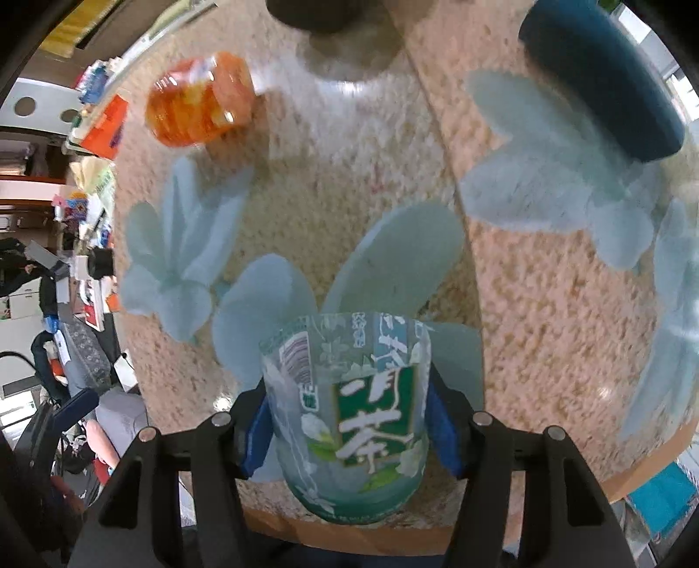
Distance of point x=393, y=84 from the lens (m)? Somewhere near 0.122 metres.
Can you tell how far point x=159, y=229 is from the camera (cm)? It's roughly 17.8 centimetres from the lens.
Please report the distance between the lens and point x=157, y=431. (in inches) Looks like 2.5 inches.
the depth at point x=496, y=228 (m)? That's 0.121 metres.
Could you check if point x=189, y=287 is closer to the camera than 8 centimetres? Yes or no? no
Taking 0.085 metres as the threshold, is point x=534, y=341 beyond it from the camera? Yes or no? yes
